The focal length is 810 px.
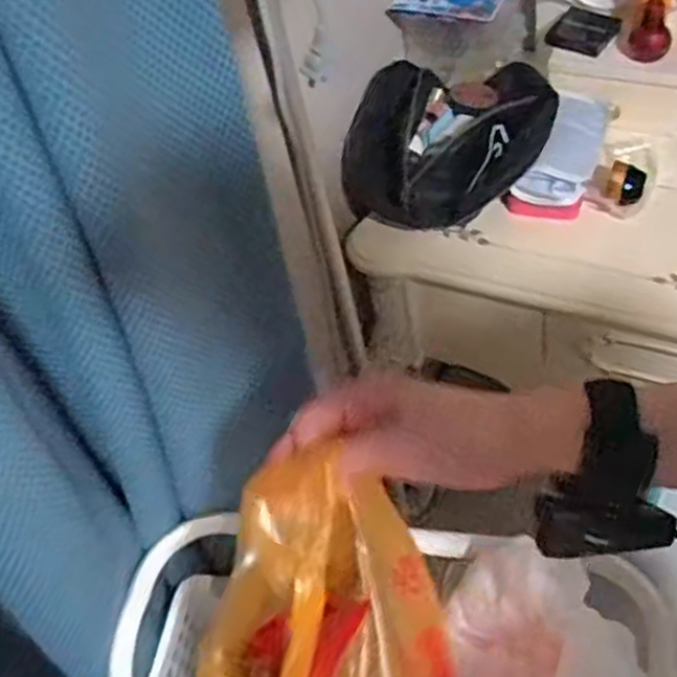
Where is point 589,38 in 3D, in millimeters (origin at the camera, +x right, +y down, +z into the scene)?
(326, -389, 1002)

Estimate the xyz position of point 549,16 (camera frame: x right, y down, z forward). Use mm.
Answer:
(294, -449, 1078)

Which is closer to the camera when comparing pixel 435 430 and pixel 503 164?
pixel 435 430

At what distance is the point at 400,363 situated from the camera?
43.90 inches

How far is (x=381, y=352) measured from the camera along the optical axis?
3.659ft

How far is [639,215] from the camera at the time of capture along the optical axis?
95.9cm

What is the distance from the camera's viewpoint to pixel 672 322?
0.862 m

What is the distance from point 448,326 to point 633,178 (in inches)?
11.78

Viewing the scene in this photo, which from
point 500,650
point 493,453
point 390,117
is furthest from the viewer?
point 390,117

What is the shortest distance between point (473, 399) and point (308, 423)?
87 millimetres

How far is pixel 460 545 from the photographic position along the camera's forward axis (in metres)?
0.644

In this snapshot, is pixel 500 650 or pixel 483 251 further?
pixel 483 251

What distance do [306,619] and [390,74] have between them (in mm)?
715

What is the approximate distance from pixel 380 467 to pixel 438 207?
60.1 centimetres

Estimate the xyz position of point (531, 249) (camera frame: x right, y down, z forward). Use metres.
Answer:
(0.228, -0.105, 0.941)

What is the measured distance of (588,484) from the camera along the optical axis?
418 mm

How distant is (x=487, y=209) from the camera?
0.961 m

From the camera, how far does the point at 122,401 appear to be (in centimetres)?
57.2

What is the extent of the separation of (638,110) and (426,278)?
1.181ft

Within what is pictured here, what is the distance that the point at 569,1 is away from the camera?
1.040 meters

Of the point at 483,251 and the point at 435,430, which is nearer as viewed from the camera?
the point at 435,430

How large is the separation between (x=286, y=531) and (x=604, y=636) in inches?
11.05

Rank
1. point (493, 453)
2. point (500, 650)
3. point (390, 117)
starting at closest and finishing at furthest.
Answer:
point (493, 453), point (500, 650), point (390, 117)
